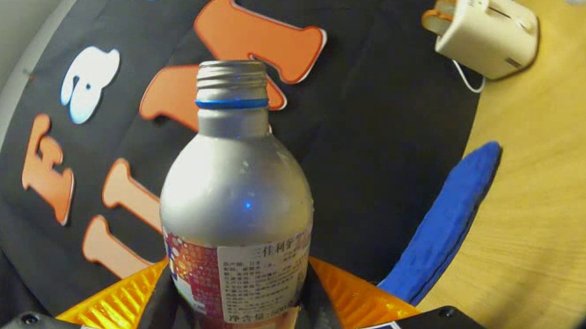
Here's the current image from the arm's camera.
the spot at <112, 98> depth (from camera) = 0.52 metres.
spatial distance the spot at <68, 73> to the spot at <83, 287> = 0.64 metres.
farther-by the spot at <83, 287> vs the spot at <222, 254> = 0.37 metres.
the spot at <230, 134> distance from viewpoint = 0.09 metres.
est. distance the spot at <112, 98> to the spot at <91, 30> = 0.30 metres.
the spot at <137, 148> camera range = 0.51 metres.
